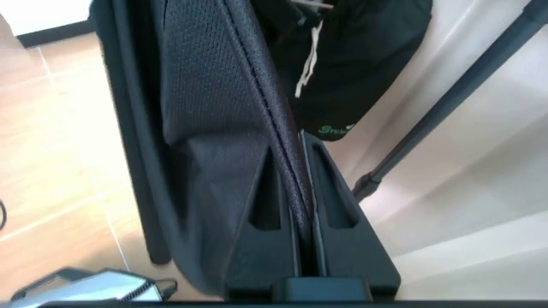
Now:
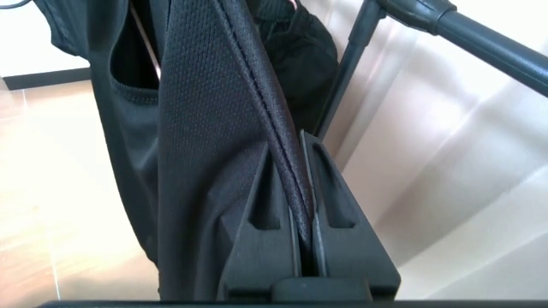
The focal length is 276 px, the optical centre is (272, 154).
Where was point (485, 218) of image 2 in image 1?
out of view
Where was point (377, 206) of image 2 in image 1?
[444, 169]
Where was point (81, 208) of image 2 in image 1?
[123, 169]
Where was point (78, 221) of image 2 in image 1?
[123, 182]
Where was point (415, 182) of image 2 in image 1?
[502, 149]
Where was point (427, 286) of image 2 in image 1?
[493, 247]
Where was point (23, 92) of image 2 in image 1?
[39, 50]
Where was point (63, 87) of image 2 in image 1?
[78, 41]
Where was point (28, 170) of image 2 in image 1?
[65, 134]
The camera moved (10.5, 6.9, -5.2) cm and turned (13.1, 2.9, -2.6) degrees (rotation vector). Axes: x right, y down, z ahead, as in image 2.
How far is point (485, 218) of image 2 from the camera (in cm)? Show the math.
Same point in image 1: out of view, so can't triangulate
Depth ≈ 45.6 cm
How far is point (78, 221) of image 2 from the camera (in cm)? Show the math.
Same point in image 1: (123, 182)
Lens distortion: small
With the camera's turn undone = (123, 182) rotated by (-13.1, -2.9, 2.6) degrees = (94, 242)
Disparity in y = 242 − 221 = 21 px
Pixels from centre = 242 − 154 = 88 px
Depth = (focal length × move down − pixels from centre × move ahead) / disparity = (276 × 6.9 − 88 × (-5.2)) / 21 = (1904.4 − (-457.6)) / 21 = 2362 / 21 = 112.5 cm
